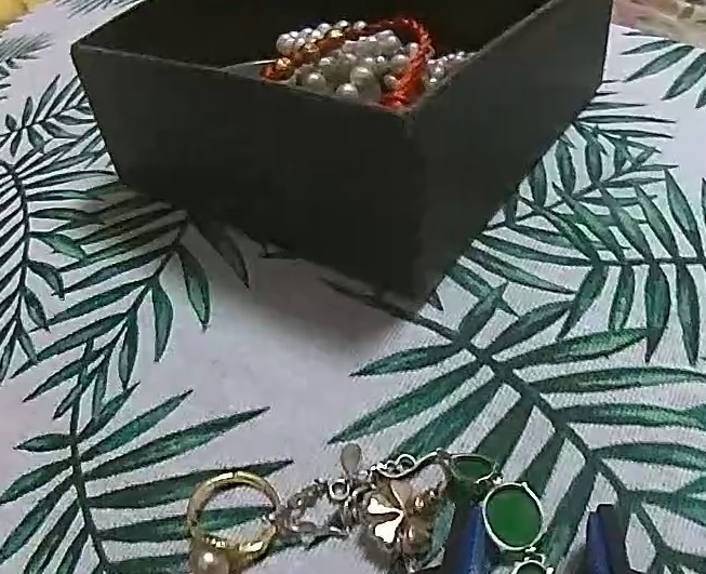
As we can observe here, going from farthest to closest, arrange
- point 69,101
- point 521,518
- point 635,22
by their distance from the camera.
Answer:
1. point 635,22
2. point 69,101
3. point 521,518

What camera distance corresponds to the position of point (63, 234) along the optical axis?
0.217m

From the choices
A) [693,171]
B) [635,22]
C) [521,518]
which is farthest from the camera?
[635,22]

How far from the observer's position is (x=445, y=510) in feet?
0.424

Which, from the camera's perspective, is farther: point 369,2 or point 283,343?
point 369,2

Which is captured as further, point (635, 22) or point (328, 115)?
point (635, 22)

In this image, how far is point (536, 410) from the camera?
5.61 inches

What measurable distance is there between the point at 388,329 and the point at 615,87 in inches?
5.59

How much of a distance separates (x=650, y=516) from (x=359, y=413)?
0.222ft

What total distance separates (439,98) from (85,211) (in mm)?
144

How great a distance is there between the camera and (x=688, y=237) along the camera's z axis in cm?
17.3

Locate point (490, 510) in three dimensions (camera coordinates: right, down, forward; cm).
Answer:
(2.7, 4.5, 12.7)

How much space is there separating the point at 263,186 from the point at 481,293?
0.209ft

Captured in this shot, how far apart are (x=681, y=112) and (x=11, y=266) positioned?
0.801ft

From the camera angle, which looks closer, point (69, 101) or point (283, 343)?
point (283, 343)

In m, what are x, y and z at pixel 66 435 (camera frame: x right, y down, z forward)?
(-0.076, 0.035, 0.159)

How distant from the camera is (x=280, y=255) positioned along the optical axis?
19.0 centimetres

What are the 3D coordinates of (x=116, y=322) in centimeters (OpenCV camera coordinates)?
(-6.8, 0.8, 18.3)

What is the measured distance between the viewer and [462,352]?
0.157 metres

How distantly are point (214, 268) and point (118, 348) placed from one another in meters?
0.036

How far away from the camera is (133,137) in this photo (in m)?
0.199

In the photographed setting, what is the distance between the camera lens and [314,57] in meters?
0.222

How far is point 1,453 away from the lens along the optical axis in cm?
15.9
